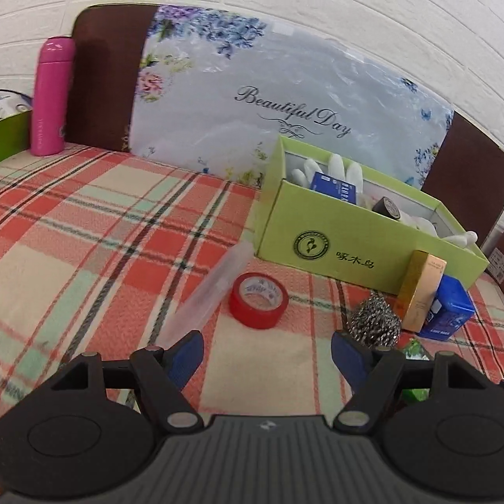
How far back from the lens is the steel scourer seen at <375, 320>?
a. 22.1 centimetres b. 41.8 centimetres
a
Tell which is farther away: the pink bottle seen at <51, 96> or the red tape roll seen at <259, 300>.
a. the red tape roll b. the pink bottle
b
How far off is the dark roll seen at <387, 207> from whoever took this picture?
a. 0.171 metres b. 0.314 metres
b
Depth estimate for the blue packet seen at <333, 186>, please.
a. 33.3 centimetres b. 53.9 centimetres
a
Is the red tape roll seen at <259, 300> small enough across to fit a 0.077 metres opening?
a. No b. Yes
b
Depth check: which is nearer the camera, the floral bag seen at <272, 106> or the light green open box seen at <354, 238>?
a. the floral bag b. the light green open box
b
